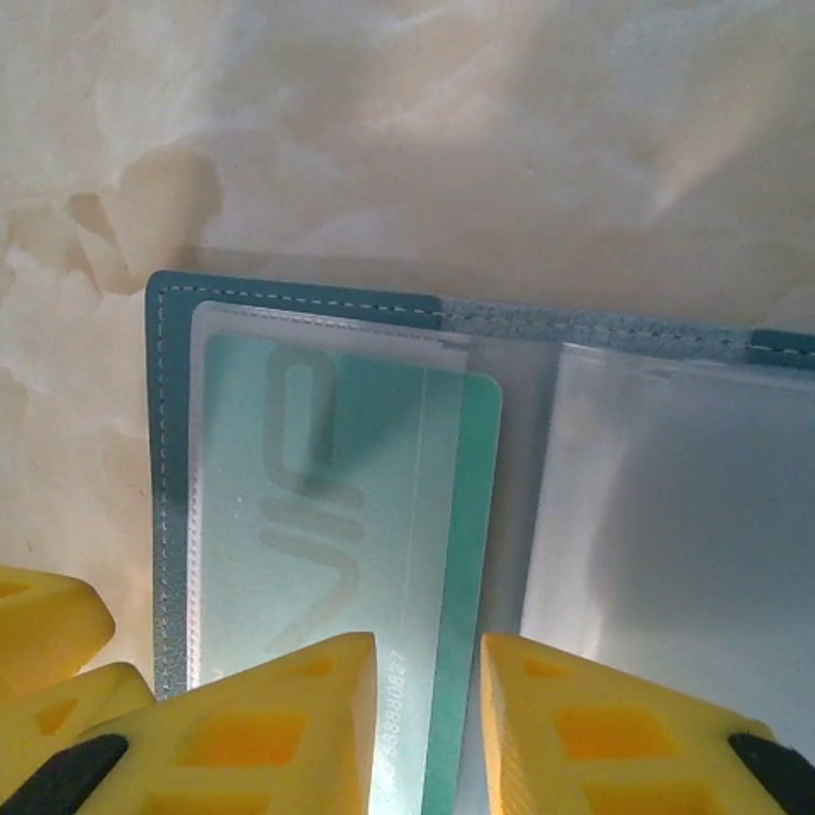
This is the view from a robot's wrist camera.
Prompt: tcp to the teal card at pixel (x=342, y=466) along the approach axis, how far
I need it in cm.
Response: about 2.7cm

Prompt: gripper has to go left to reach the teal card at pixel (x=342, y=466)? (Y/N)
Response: Y

